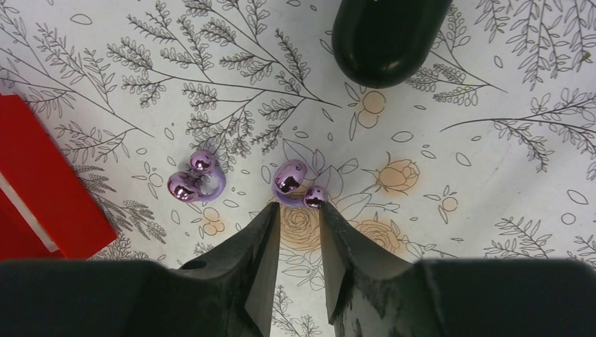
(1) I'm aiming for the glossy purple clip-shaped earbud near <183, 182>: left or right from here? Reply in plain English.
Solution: Left, I think.
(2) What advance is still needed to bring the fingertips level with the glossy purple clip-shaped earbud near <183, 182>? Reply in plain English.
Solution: About 1.3cm along the axis.
